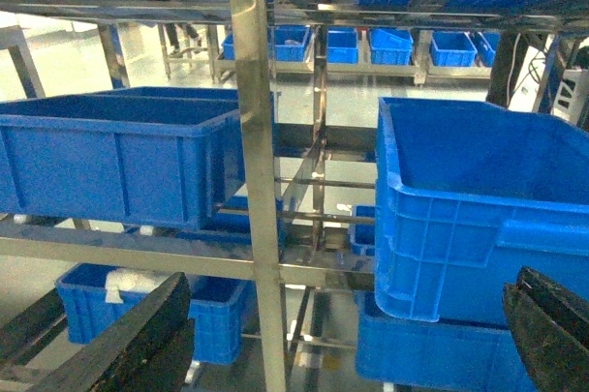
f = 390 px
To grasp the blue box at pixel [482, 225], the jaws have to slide right.
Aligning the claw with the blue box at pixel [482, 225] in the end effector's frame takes 0.15 m right and 0.15 m down.
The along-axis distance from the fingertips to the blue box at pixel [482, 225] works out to 0.23 m.
